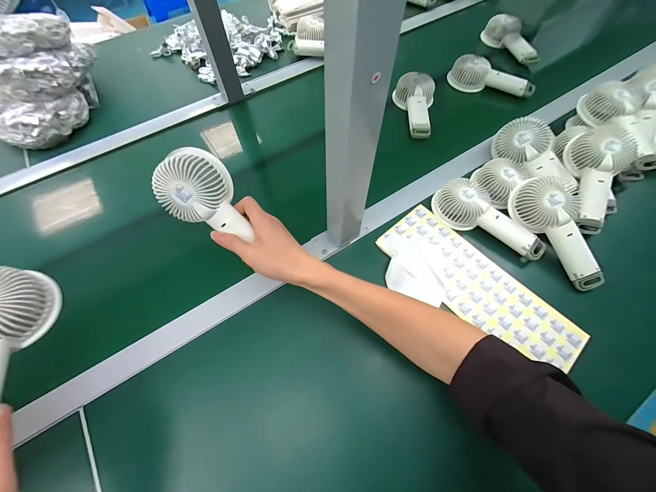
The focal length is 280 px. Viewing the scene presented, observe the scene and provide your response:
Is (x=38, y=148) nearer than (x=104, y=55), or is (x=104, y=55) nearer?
(x=38, y=148)

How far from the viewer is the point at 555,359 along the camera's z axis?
374 mm

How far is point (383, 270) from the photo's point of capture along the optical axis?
440mm

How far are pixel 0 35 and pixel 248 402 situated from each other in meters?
0.78

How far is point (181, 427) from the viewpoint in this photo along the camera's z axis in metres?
0.40

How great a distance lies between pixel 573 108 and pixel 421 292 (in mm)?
533

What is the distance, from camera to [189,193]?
32.8cm

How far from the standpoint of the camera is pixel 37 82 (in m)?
0.52

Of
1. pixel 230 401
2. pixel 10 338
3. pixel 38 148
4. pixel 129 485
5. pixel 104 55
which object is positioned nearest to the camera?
pixel 10 338

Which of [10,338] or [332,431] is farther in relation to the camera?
[332,431]

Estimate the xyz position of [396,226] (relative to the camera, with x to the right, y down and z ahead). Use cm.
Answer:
(11.9, -3.4, 47.8)

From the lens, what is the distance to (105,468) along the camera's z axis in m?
0.34

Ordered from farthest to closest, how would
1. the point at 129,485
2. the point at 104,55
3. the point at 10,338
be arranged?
the point at 104,55 > the point at 129,485 > the point at 10,338

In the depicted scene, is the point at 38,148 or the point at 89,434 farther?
the point at 38,148

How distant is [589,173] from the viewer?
1.518 feet

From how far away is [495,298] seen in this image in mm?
416

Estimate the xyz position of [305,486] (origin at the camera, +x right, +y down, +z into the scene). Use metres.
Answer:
(-0.035, 0.366, 0.420)

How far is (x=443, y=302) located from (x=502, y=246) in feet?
0.49

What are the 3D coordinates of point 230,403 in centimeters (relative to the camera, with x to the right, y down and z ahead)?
(-15.6, 25.3, 44.3)

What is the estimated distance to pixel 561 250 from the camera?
425mm

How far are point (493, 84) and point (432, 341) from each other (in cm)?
65.0

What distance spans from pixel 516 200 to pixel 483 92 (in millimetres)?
455

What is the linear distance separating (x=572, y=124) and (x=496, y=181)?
26.5cm
